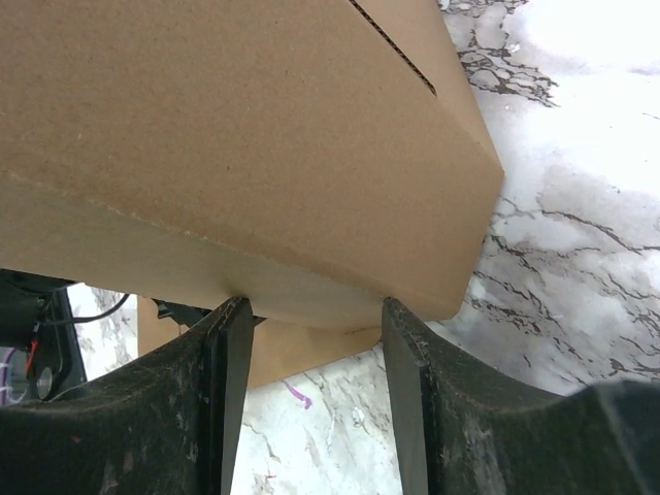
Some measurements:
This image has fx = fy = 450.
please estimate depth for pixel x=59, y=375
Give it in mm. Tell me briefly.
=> Along the camera's viewing axis, pixel x=59, y=375 is 426mm out.
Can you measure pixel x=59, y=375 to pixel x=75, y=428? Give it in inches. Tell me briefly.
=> A straight line from pixel x=59, y=375 to pixel x=75, y=428 would be 18.0in long.
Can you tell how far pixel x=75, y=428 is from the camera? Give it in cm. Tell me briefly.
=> Seen from the camera, pixel x=75, y=428 lies at a depth of 4.7cm.
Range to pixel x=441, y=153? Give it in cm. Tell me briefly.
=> Measured from the camera, pixel x=441, y=153 is 15.3cm away.
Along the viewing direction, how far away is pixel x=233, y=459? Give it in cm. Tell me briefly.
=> Along the camera's viewing axis, pixel x=233, y=459 is 11.7cm out.
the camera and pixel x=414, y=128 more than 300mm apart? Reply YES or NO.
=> NO.
